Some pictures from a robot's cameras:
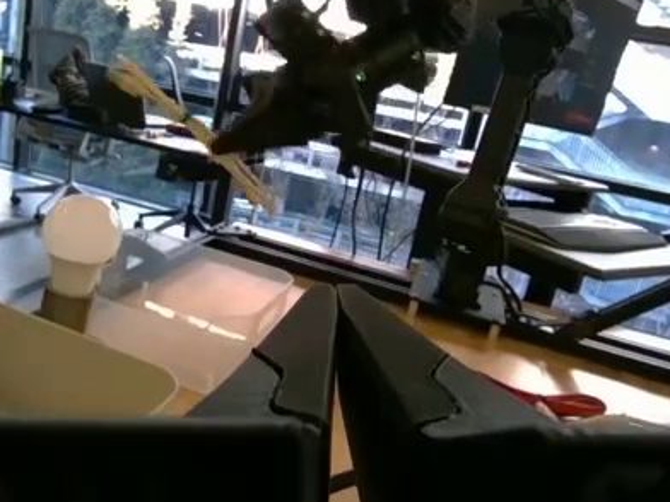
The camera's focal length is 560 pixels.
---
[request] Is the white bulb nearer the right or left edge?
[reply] left
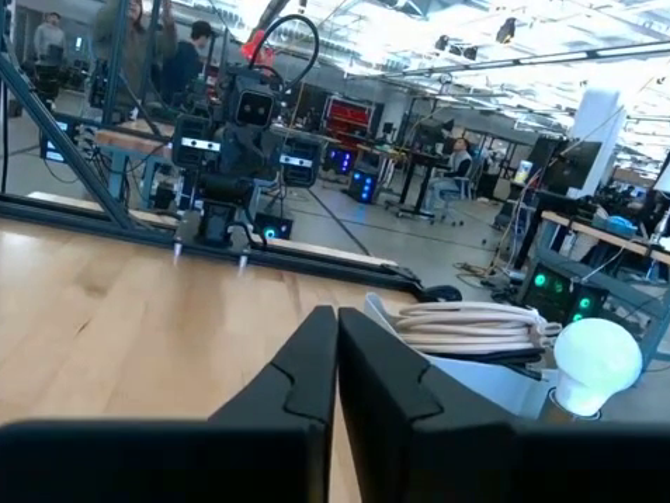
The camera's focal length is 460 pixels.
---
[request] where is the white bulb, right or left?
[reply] right
